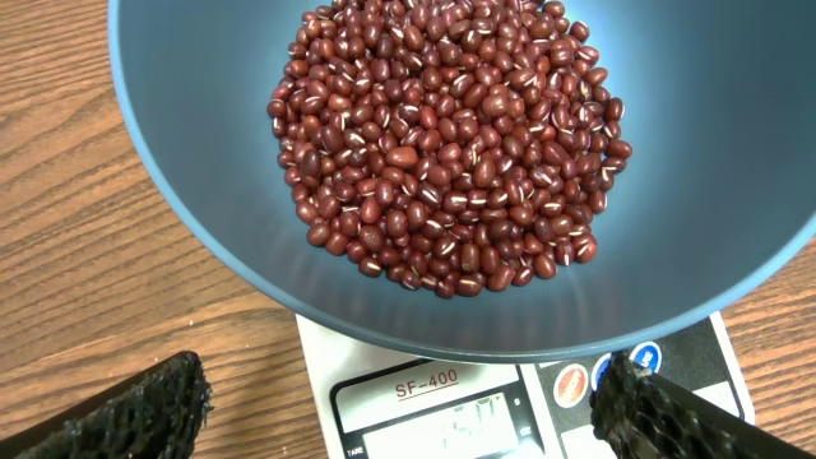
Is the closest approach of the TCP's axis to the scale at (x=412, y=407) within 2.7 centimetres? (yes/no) no
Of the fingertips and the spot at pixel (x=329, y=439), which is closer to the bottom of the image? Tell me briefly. The spot at pixel (x=329, y=439) is closer to the bottom edge than the fingertips.
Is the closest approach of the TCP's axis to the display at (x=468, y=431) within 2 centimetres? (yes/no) no
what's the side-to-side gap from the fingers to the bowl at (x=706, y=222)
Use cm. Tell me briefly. It comes to 7.3 centimetres right.
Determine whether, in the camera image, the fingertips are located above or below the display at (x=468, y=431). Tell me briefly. In the camera image, the fingertips are above the display at (x=468, y=431).
